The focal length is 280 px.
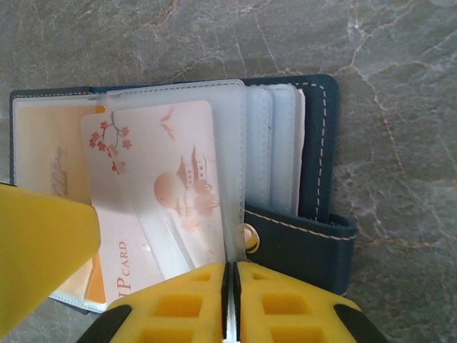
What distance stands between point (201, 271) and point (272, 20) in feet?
0.270

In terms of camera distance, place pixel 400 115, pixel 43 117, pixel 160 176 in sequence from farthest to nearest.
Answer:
pixel 43 117 → pixel 160 176 → pixel 400 115

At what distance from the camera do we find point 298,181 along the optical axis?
0.275 ft

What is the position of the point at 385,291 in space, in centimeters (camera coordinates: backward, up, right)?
(-8.2, -3.6, 4.6)

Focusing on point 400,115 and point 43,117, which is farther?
point 43,117

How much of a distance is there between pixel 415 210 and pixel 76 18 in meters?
0.158

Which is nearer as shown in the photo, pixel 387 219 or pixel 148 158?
pixel 387 219

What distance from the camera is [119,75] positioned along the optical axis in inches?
4.75

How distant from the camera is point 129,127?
0.104 m

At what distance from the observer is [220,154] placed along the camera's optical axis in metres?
0.090

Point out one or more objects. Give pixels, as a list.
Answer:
- clear sleeve [232, 164]

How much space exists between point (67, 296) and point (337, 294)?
12.2cm

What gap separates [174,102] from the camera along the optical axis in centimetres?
9.8

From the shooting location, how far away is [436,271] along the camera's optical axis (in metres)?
0.077

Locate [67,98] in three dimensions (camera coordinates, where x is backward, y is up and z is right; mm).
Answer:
(-125, 32, -74)

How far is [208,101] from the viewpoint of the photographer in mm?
92

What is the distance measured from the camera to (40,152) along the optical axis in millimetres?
133

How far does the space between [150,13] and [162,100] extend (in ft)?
0.133
